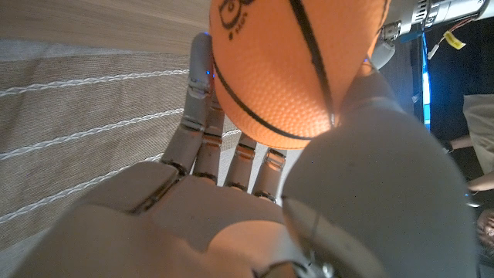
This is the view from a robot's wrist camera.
The distance from the camera to the spot at pixel [134, 79] comes out to 44.7 cm.
The distance from the camera to the spot at pixel [103, 86] comes out to 41.0 cm.
The distance from the camera to the spot at pixel [60, 115] comes out to 36.8 cm.
The distance from the camera to the spot at pixel [50, 133] comes out to 36.0 cm.
The distance from the camera to the spot at pixel [180, 42] comes out to 43.7 cm.
The distance from the camera to the spot at pixel [124, 78] comes out to 43.4 cm.
The actual distance between the spot at pixel [172, 75] and the spot at pixel [103, 86] is close to 16.4 cm.
The distance from the camera to the spot at pixel [172, 75] comes out to 50.2 cm.
